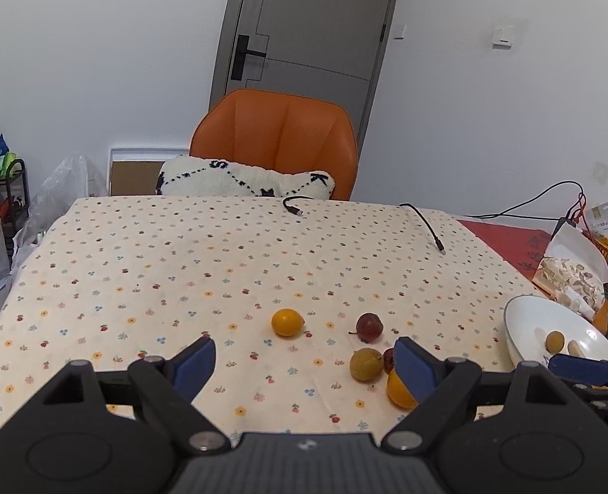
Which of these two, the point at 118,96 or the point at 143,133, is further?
the point at 143,133

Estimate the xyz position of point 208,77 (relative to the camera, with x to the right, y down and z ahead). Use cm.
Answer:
(-45.9, -82.4, 144.1)

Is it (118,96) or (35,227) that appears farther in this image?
(118,96)

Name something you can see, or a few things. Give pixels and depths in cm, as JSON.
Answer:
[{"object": "worktop", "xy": [138, 277], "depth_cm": 30.7}]

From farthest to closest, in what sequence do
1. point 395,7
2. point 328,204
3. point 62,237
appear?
point 395,7 > point 328,204 > point 62,237

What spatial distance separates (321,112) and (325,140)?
92 millimetres

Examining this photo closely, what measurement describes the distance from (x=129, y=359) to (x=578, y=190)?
110.0 centimetres

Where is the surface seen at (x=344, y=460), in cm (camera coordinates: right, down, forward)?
(0.7, 3.9, 5.2)

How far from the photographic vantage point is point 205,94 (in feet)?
4.86

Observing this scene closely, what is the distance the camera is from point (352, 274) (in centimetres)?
39.1

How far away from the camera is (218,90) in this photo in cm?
148.2

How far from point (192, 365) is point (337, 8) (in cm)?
186.1

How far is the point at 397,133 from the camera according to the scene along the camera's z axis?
1.57 m

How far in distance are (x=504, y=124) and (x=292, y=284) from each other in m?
1.07

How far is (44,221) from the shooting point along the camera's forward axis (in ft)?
3.95

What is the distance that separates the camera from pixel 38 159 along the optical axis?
4.194ft

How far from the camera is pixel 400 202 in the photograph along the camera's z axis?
5.144 ft

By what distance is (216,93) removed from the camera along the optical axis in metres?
1.49
